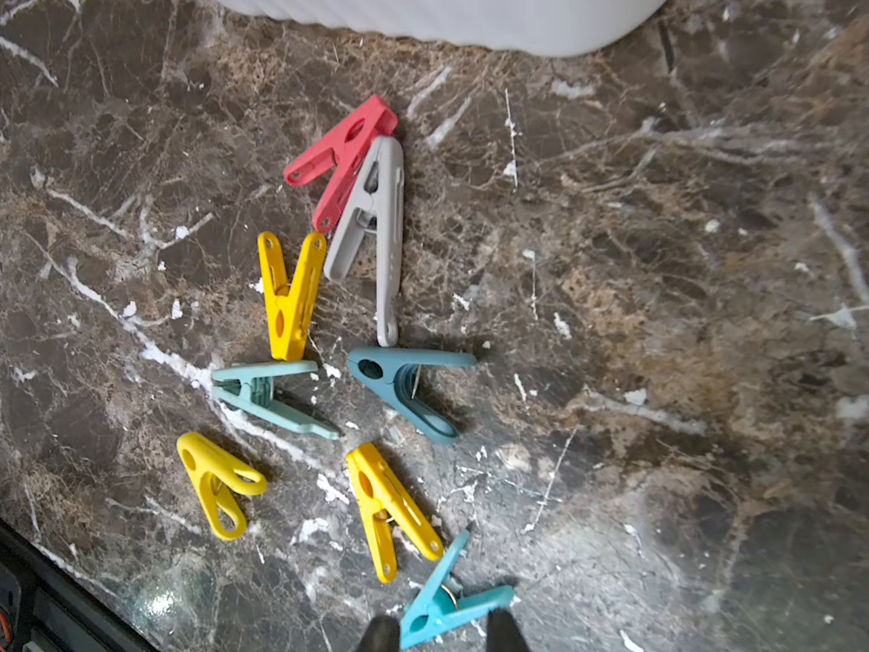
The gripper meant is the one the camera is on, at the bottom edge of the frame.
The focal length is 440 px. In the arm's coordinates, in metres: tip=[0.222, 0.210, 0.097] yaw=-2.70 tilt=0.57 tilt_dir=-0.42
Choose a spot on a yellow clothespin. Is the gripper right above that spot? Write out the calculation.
Yellow clothespin: pixel (221, 477)
Spot straight below the gripper: (527, 515)
Error right in the picture ~ -0.147 m
Error up in the picture ~ 0.003 m
Picture right, in the arm's axes = (cos(yaw), sin(yaw)) = (cos(-2.70), sin(-2.70)) = (-0.904, -0.427)
Picture up, in the arm's axes = (-sin(yaw), cos(yaw)) = (0.427, -0.904)
Move = error right * picture right + error up * picture up = -0.147 * (-0.904, -0.427) + 0.003 * (0.427, -0.904) = (0.134, 0.060) m
Target = tip + move = (0.222, 0.210) + (0.134, 0.060) = (0.356, 0.270) m
Length of the move = sqrt(0.134**2 + 0.060**2) = 0.147 m
Lined up (within 0.02 m)? 0.147 >= 0.02, so no
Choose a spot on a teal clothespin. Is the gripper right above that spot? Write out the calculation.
Teal clothespin: pixel (247, 382)
Spot straight below the gripper: (527, 515)
Error right in the picture ~ -0.131 m
Error up in the picture ~ 0.048 m
Picture right, in the arm's axes = (cos(yaw), sin(yaw)) = (cos(-2.70), sin(-2.70)) = (-0.904, -0.427)
Picture up, in the arm's axes = (-sin(yaw), cos(yaw)) = (0.427, -0.904)
Move = error right * picture right + error up * picture up = -0.131 * (-0.904, -0.427) + 0.048 * (0.427, -0.904) = (0.139, 0.013) m
Target = tip + move = (0.222, 0.210) + (0.139, 0.013) = (0.361, 0.223) m
Length of the move = sqrt(0.139**2 + 0.013**2) = 0.140 m
Lined up (within 0.02 m)? 0.140 >= 0.02, so no
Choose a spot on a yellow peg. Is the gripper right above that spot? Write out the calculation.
Yellow peg: pixel (291, 300)
Spot straight below the gripper: (527, 515)
Error right in the picture ~ -0.105 m
Error up in the picture ~ 0.082 m
Picture right, in the arm's axes = (cos(yaw), sin(yaw)) = (cos(-2.70), sin(-2.70)) = (-0.904, -0.427)
Picture up, in the arm's axes = (-sin(yaw), cos(yaw)) = (0.427, -0.904)
Move = error right * picture right + error up * picture up = -0.105 * (-0.904, -0.427) + 0.082 * (0.427, -0.904) = (0.130, -0.029) m
Target = tip + move = (0.222, 0.210) + (0.130, -0.029) = (0.352, 0.181) m
Length of the move = sqrt(0.130**2 + (-0.029)**2) = 0.133 m
Lined up (within 0.02 m)? 0.133 >= 0.02, so no
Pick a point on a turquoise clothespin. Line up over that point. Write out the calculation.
Turquoise clothespin: pixel (435, 614)
Spot straight below the gripper: (527, 515)
Error right in the picture ~ -0.035 m
Error up in the picture ~ -0.040 m
Picture right, in the arm's axes = (cos(yaw), sin(yaw)) = (cos(-2.70), sin(-2.70)) = (-0.904, -0.427)
Picture up, in the arm's axes = (-sin(yaw), cos(yaw)) = (0.427, -0.904)
Move = error right * picture right + error up * picture up = -0.035 * (-0.904, -0.427) + (-0.040) * (0.427, -0.904) = (0.015, 0.051) m
Target = tip + move = (0.222, 0.210) + (0.015, 0.051) = (0.237, 0.261) m
Length of the move = sqrt(0.015**2 + 0.051**2) = 0.053 m
Lined up already (within 0.02 m)? 0.053 >= 0.02, so no
